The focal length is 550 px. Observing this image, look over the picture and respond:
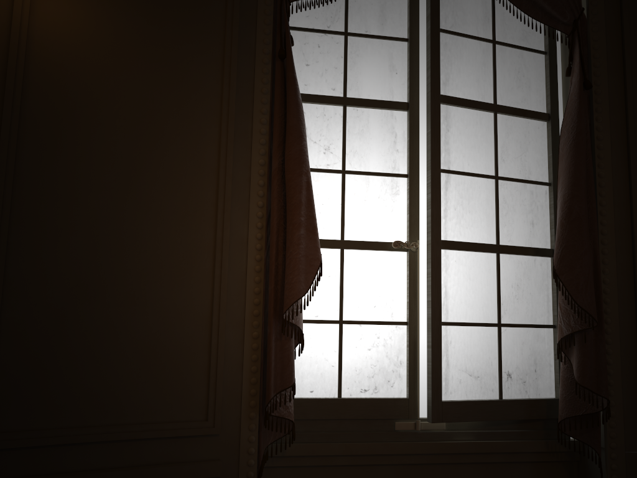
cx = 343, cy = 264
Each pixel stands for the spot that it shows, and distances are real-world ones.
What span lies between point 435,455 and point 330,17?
1.91 metres

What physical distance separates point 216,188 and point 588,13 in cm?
171

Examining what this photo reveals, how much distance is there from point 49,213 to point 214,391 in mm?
758

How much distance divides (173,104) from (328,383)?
120cm

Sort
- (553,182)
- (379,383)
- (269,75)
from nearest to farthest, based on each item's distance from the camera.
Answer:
(269,75), (379,383), (553,182)

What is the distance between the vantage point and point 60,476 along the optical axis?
1.59 m

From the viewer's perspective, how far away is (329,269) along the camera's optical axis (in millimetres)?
2269

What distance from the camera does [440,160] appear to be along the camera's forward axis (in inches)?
89.4

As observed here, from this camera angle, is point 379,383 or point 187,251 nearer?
point 187,251

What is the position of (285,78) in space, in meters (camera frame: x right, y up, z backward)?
(-0.22, 0.69, -2.06)

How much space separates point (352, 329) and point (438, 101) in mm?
1015

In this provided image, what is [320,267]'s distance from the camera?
188cm

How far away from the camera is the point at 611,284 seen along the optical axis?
7.07 feet

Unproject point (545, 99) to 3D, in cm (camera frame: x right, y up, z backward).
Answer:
(92, 75, -251)

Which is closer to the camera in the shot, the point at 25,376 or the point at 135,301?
the point at 25,376

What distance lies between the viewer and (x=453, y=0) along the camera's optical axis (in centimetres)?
241

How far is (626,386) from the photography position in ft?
6.91

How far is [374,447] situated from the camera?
2.16m

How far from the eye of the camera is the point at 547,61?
2534 mm

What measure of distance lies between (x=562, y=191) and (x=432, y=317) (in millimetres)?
711

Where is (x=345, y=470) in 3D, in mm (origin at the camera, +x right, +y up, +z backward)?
(6, -815, -2179)

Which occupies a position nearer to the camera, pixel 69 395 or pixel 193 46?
pixel 69 395

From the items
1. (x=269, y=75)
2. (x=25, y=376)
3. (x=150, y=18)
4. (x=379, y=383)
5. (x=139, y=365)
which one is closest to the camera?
(x=25, y=376)
